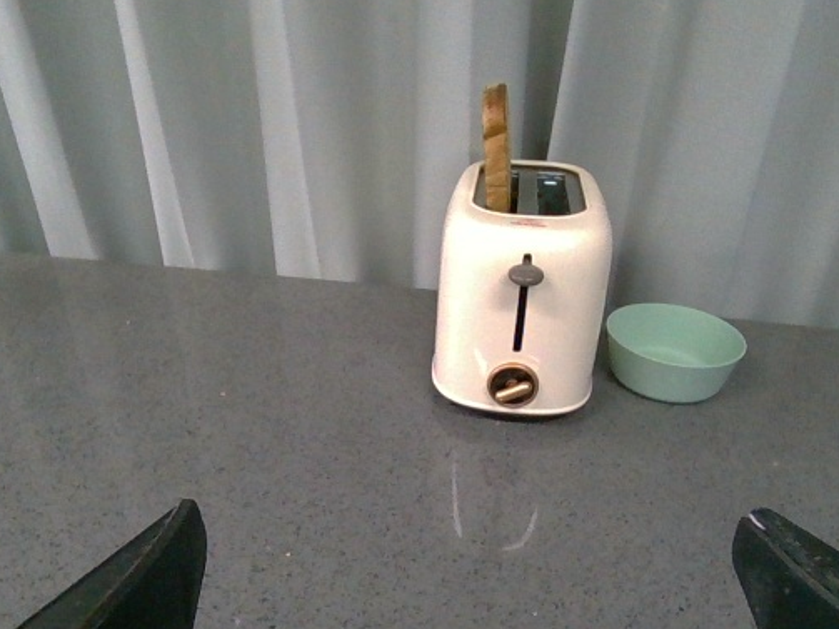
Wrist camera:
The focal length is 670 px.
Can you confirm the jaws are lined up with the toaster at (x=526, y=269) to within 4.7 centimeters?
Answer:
No.
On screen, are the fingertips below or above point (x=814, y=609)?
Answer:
Above.
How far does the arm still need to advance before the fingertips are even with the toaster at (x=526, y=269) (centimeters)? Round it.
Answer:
36
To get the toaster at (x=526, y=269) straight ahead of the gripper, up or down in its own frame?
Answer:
down
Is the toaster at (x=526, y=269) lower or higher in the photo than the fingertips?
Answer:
Higher.
